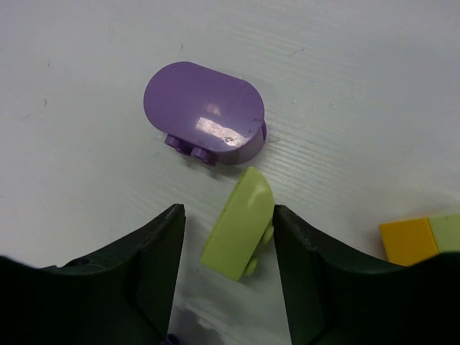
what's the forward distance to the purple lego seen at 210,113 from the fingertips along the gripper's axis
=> 2.6 centimeters
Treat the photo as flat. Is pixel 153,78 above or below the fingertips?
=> above
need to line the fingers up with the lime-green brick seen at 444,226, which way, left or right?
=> right
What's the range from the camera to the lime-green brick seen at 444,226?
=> 10.4 centimeters
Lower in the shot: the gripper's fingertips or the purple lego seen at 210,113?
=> the gripper's fingertips
